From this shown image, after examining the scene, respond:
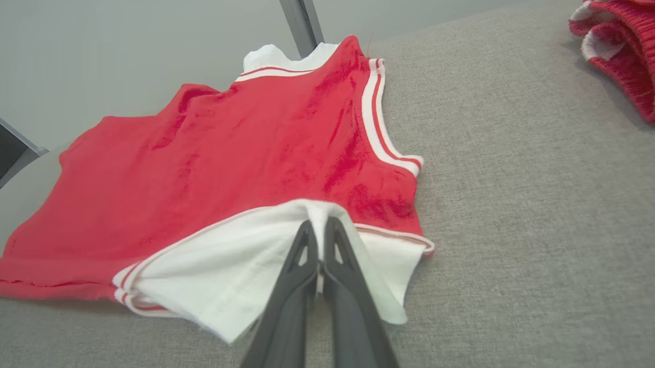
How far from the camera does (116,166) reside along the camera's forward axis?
31.2 cm

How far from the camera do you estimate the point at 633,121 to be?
17.6 cm

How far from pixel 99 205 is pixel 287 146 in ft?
0.672

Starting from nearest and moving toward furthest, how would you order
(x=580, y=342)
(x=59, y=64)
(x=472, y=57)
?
1. (x=580, y=342)
2. (x=472, y=57)
3. (x=59, y=64)

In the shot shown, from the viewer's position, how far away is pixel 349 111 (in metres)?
0.243

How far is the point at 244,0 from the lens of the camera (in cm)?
61.8

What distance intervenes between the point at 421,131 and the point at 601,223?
11.5 cm

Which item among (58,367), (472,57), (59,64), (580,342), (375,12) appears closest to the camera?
(580,342)

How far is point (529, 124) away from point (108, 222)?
34.5cm

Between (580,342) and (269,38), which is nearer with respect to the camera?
(580,342)

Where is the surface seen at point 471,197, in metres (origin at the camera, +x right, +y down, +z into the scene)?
(0.082, 0.008, 0.169)

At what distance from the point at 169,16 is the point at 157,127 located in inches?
18.16

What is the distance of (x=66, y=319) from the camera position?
0.196m

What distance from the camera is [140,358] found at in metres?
0.162

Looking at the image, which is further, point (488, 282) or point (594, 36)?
point (594, 36)

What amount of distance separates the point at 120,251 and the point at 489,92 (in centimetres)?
31.5

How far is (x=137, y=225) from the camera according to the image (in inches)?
9.21

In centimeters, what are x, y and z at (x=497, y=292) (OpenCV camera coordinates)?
(8.0, 5.1, 13.5)

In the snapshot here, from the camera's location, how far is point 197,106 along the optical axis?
12.56 inches

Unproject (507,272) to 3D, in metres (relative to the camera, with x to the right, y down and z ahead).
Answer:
(0.087, 0.043, 0.139)

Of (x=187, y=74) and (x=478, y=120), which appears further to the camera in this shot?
(x=187, y=74)

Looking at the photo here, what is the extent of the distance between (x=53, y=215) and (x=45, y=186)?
0.132 meters

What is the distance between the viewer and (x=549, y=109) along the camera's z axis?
0.654 ft
